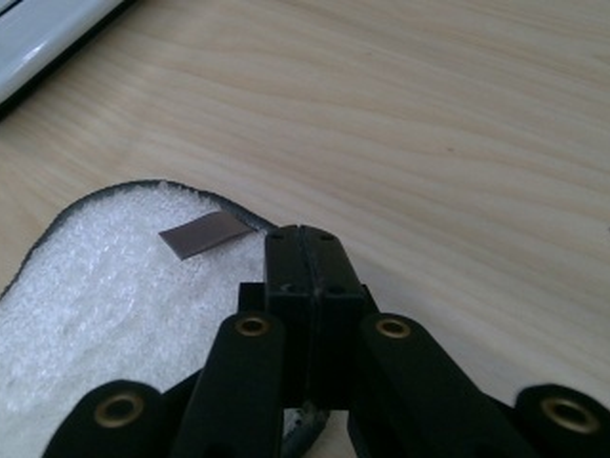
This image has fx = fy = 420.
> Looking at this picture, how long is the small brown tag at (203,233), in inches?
roughly 1 inch
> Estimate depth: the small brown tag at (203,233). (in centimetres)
roughly 12 centimetres
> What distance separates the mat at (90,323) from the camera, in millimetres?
roughly 123 millimetres
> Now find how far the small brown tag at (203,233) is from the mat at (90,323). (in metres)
roughly 0.04 metres
